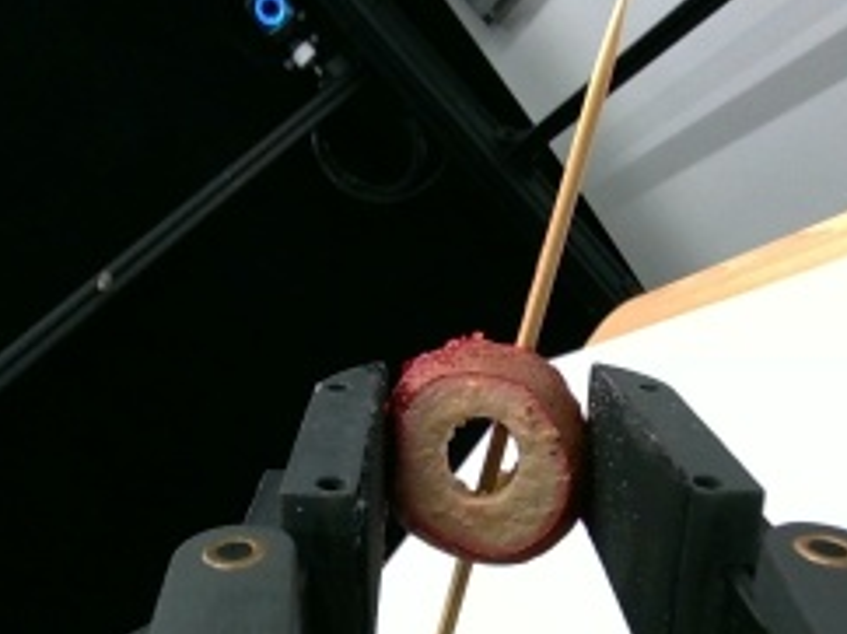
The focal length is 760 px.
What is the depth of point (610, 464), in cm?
9.5
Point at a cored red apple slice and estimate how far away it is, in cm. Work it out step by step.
Pixel: (477, 380)
Endpoints: (397, 448), (582, 448)
Apparent size = 582 - 397 = 185 px
Actual size ≈ 2.4 cm
Depth = focal length * actual size / apparent size = 760 * 2.4 / 185 = 9.9 cm
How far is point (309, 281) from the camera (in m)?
1.506
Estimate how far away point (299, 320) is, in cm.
148.6
